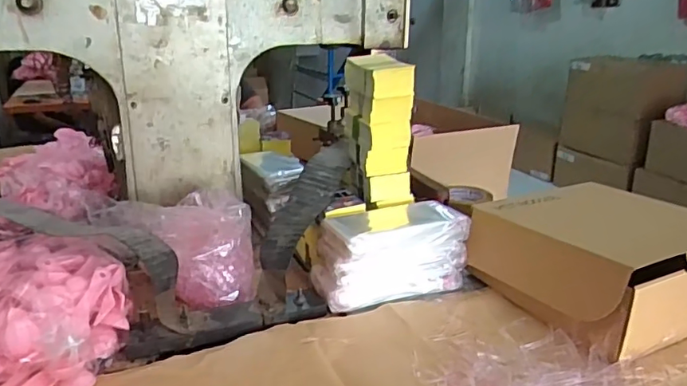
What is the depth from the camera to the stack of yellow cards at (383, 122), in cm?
77.3
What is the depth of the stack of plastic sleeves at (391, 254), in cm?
73.8
